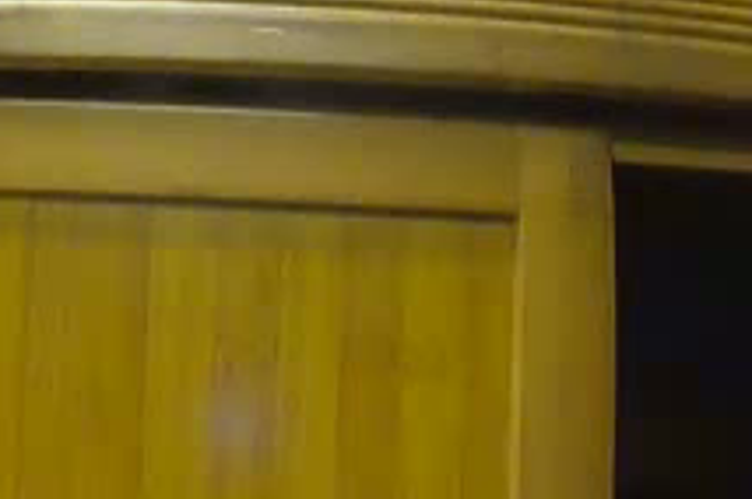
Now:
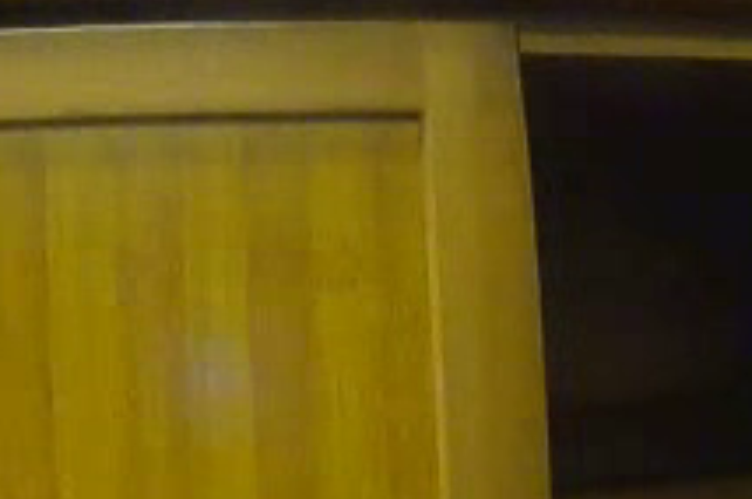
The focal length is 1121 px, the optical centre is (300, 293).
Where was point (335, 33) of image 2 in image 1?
[438, 132]
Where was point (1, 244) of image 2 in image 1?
[103, 314]
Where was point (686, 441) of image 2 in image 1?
out of view
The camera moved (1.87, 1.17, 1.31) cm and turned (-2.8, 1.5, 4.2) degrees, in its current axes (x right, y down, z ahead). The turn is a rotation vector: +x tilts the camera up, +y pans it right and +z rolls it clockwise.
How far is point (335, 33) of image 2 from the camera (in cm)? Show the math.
Same point in image 1: (438, 132)
Lens distortion: too large to triangulate
Depth by eye ≈ 32.9 cm
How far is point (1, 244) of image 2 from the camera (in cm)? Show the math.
Same point in image 1: (103, 314)
Lens distortion: too large to triangulate
Depth by eye ≈ 31.3 cm
